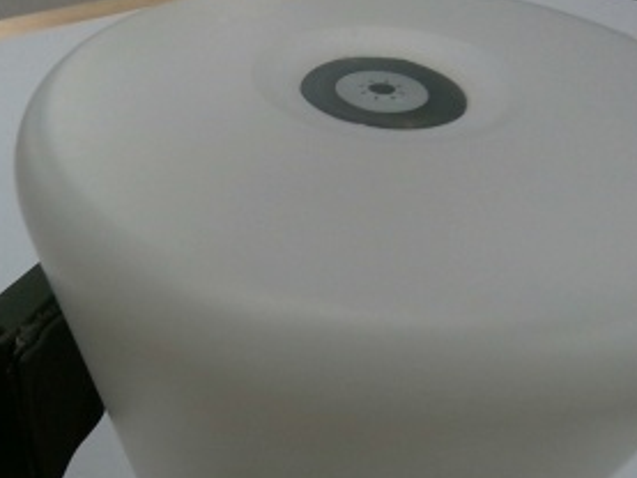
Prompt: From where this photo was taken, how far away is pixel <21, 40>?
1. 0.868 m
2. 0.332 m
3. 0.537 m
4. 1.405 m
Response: 2. 0.332 m

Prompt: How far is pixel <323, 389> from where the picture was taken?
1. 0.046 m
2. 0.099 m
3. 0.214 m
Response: 1. 0.046 m

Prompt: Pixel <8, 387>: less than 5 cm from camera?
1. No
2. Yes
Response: 1. No

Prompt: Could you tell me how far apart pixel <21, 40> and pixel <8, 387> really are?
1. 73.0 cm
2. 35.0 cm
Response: 2. 35.0 cm

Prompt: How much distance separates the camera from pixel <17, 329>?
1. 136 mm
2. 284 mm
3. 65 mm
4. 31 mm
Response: 3. 65 mm

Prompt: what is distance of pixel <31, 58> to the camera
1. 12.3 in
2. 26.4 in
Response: 1. 12.3 in

